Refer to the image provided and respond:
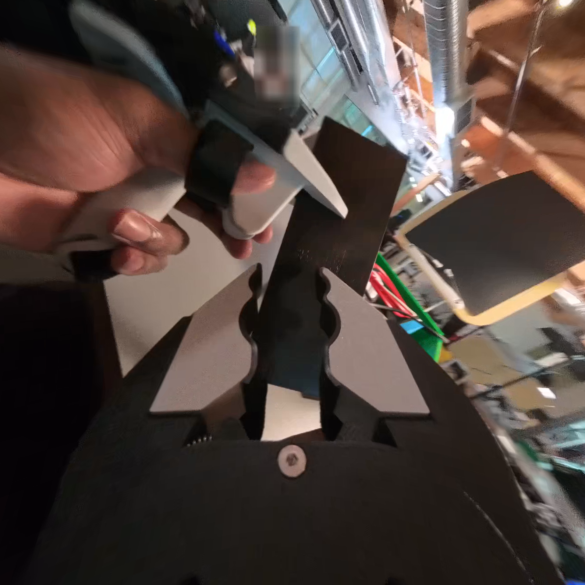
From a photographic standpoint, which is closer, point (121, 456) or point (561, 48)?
point (121, 456)

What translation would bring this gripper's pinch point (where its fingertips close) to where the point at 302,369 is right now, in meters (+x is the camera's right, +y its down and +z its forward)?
(0.009, 0.065, 0.006)

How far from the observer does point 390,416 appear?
64 millimetres

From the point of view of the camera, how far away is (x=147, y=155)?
11.1 centimetres

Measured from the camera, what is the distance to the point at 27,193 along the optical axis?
10.4cm

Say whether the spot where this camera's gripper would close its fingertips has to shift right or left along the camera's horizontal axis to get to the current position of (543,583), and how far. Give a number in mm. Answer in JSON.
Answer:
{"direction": "right", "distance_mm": 44}

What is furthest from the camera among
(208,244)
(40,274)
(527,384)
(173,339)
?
(527,384)

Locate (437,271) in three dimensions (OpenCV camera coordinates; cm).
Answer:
(38.9, -5.7, 65.6)

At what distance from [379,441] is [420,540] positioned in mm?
25

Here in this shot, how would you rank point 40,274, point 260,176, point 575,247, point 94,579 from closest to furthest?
point 94,579
point 260,176
point 40,274
point 575,247

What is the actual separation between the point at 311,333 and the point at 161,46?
0.500 feet

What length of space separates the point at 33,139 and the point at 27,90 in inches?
0.60

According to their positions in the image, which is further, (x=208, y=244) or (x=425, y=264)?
(x=425, y=264)

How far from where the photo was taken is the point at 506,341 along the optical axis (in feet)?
14.495

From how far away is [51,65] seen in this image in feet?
0.296

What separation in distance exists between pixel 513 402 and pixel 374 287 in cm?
221.3

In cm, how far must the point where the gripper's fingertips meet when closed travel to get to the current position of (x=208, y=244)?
16.3

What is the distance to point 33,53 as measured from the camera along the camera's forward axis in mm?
92

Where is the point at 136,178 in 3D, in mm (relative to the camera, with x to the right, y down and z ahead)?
(-77, -57, 122)

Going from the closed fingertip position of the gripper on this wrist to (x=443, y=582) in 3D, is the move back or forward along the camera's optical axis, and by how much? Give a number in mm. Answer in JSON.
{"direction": "back", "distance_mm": 115}

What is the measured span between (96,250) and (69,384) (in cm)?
7.3

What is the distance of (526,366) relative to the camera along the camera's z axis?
137.2 cm

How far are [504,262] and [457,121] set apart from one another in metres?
4.482

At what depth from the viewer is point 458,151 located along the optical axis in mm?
4769

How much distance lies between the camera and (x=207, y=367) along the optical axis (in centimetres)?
7.5

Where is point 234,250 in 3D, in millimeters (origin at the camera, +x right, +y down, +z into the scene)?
(-41, -30, 172)

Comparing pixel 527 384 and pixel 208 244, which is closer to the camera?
pixel 208 244
